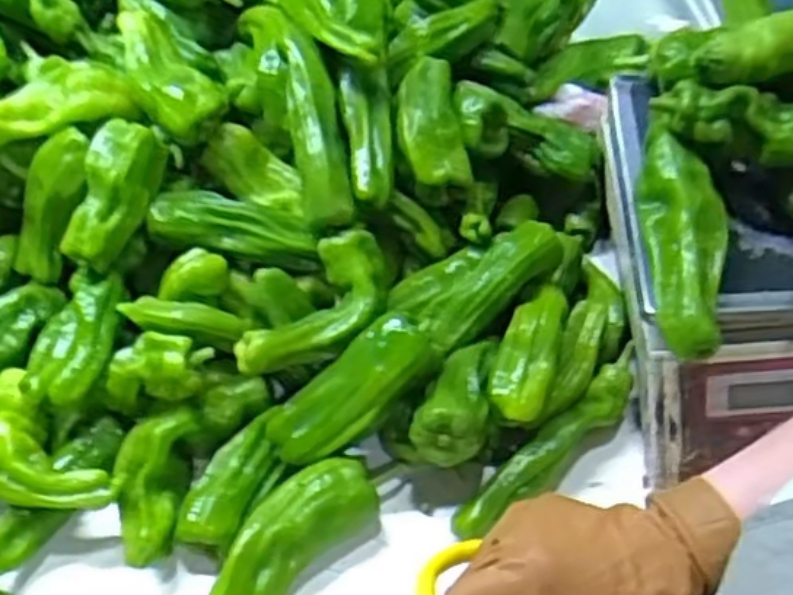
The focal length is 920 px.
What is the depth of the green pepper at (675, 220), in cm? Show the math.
Endpoints: (654, 110), (695, 359)
True span ≈ 15.9 cm
Span in the image = √((695 − 654)² + (359 − 110)²) = 252 px
Depth = focal length × true span ÷ span in the image = 920 × 15.9 ÷ 252 = 58.0 cm
